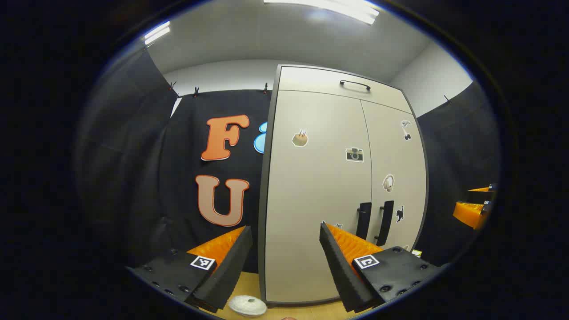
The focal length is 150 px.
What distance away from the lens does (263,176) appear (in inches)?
12.03

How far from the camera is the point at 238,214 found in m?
0.638

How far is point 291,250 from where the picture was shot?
0.887ft

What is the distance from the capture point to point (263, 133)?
75.3 centimetres

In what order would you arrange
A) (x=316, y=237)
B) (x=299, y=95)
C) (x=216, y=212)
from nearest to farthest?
(x=316, y=237) < (x=299, y=95) < (x=216, y=212)

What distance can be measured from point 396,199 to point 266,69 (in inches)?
72.50

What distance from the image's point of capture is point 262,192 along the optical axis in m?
0.298

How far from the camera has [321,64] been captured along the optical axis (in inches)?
60.51

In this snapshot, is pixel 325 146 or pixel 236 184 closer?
pixel 325 146

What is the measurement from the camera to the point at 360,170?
1.036 ft

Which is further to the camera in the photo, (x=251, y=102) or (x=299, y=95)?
(x=251, y=102)

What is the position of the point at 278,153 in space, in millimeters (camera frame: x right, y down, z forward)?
(-14, -23, 320)

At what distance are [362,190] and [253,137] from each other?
60.8 cm

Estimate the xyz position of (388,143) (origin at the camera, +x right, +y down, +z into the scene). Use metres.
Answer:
(0.310, -0.063, 0.335)

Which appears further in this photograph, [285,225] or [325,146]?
[325,146]

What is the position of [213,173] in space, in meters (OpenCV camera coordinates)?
(-0.362, 0.068, 0.666)

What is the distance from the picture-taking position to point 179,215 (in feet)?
1.889

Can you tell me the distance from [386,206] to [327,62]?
84.16 inches

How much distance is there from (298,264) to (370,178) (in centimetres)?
30.8

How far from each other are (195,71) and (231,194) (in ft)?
6.487

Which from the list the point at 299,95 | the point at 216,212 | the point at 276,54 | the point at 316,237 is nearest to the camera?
the point at 316,237

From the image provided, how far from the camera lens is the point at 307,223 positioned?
0.936 feet

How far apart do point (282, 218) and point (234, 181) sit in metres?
0.453
